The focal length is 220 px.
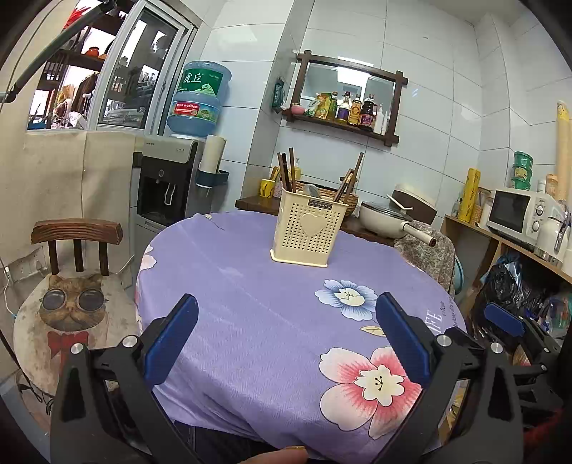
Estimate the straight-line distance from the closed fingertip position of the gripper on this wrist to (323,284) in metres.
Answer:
0.313

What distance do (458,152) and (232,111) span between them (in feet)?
5.038

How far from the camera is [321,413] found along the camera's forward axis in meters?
0.156

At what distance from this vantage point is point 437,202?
1275mm

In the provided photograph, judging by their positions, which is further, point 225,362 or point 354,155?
point 354,155

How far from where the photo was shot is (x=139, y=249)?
994 millimetres

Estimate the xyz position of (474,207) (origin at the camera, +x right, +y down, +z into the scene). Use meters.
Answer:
(1.237, -0.155, 1.041)

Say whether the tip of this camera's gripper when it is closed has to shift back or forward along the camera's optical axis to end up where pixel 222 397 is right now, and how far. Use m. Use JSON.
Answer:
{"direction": "forward", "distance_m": 0.037}

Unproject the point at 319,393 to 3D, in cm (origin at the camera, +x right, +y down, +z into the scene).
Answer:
(3.4, 16.9, 18.0)

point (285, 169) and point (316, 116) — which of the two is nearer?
point (285, 169)

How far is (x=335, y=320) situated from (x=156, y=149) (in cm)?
100.9

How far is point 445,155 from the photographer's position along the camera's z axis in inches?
46.57

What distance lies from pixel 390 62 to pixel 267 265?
5.363ft

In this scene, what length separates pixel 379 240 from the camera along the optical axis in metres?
0.965

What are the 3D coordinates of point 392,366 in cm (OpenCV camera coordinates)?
(14.0, 17.8, 22.4)

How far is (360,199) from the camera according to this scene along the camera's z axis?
1.394 m

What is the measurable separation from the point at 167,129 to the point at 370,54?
1450 mm

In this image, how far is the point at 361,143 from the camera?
1.307 metres

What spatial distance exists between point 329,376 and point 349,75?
163.5 cm

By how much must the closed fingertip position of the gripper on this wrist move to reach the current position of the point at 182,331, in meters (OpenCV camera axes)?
(-0.049, 0.013, -0.043)

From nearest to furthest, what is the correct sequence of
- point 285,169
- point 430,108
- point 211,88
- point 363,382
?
point 363,382 < point 285,169 < point 211,88 < point 430,108

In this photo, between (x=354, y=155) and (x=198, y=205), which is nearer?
(x=198, y=205)

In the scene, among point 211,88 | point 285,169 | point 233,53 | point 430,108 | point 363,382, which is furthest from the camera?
point 430,108

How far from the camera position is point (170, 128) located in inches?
35.24

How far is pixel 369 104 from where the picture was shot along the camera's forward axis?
3.735 ft

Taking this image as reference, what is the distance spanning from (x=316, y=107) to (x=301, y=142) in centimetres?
26.6

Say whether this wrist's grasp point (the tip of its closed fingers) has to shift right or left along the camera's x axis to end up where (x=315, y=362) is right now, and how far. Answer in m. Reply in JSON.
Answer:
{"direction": "right", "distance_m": 0.035}
